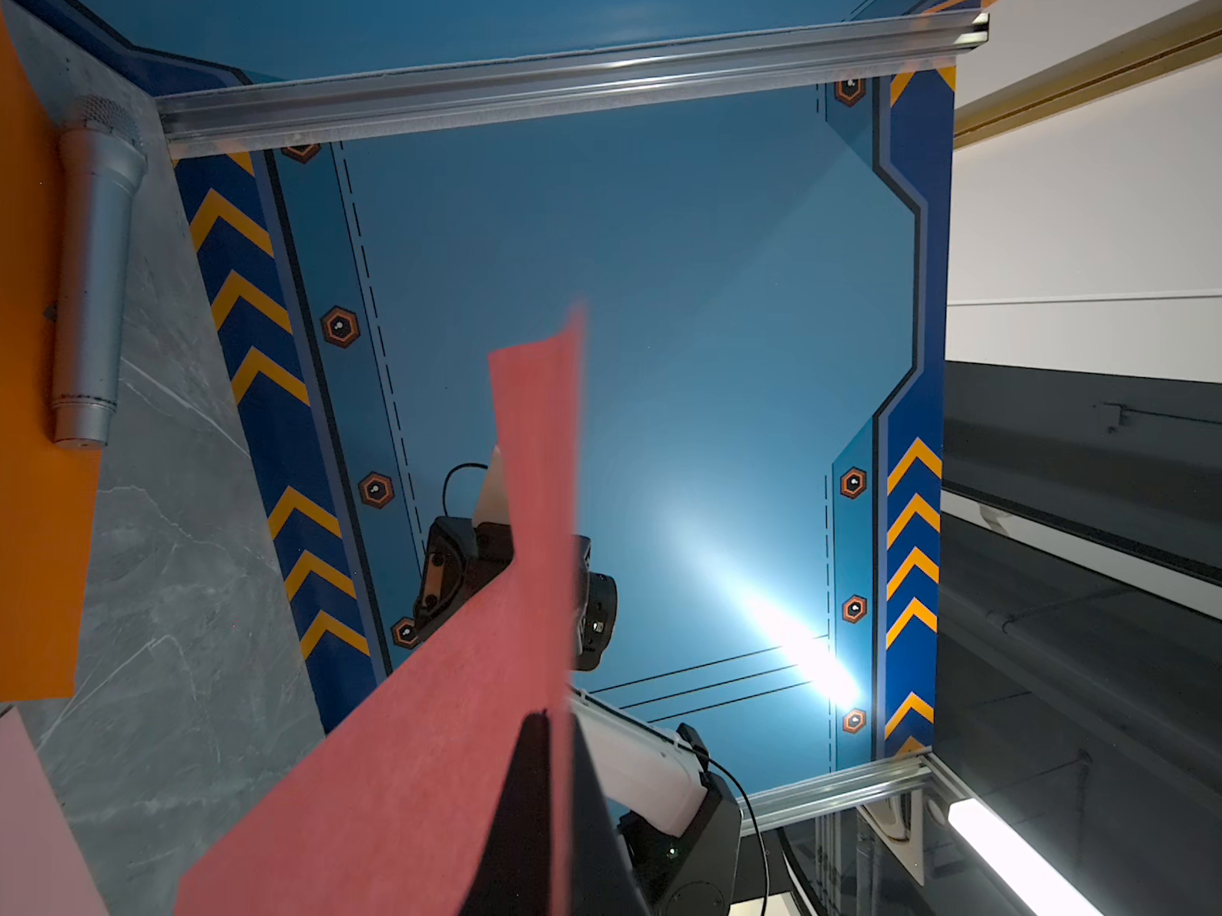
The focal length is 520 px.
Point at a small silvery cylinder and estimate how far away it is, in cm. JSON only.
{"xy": [105, 163], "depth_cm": 35.2}
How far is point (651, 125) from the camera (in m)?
0.630
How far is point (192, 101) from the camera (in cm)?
53.1
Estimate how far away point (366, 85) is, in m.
0.552
